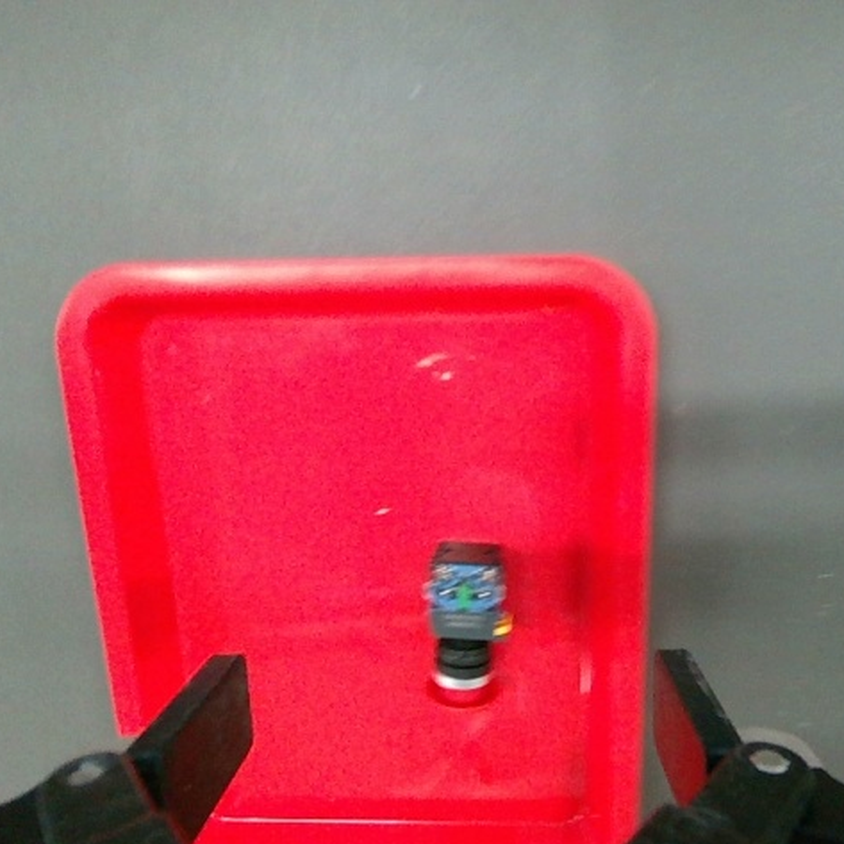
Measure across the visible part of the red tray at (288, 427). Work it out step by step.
True size ≈ 26.8 cm
Edge pixels: (91, 562), (646, 554)
Apparent size = √((646 - 91)² + (562 - 554)²) = 555 px
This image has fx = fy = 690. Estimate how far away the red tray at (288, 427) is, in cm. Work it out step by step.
Distance = focal length · true size / apparent size = 690 · 26.8 / 555 = 33.3 cm
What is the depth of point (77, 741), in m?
0.385
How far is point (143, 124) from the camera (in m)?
0.310
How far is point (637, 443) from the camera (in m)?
0.316
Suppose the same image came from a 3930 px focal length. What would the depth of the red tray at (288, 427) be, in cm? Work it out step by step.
Distance = focal length · true size / apparent size = 3930 · 26.8 / 555 = 189.8 cm
